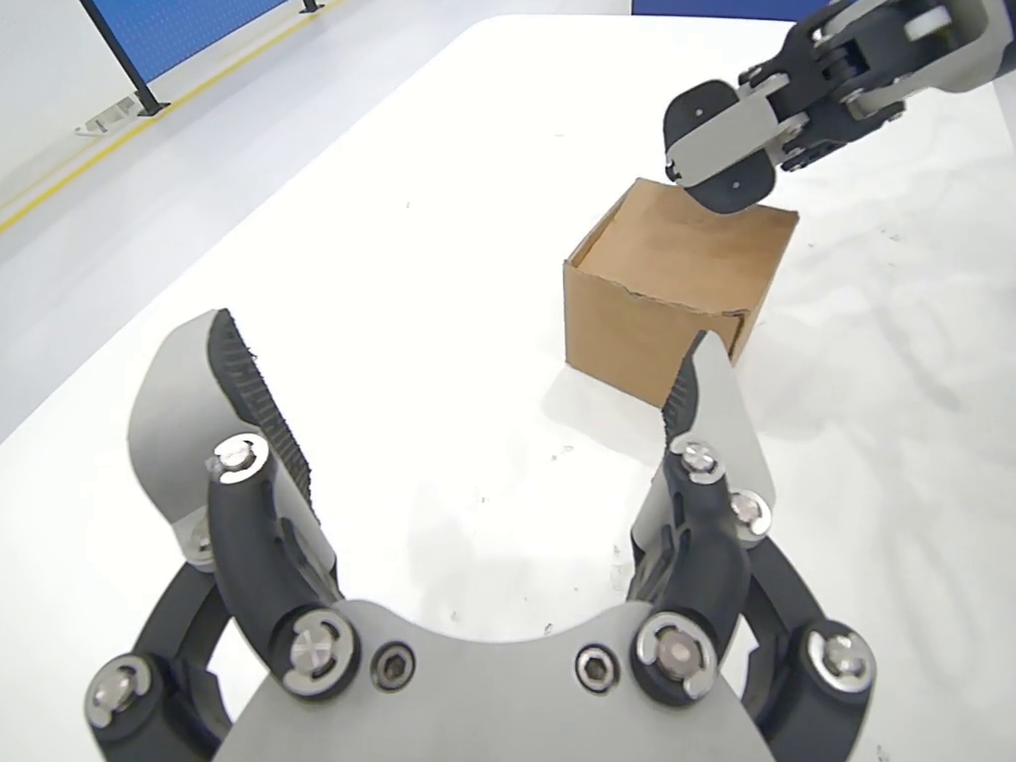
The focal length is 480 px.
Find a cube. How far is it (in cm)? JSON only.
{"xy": [677, 289], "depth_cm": 21.6}
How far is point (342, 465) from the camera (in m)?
0.263
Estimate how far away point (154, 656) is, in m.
0.065
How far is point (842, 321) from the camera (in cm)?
27.5
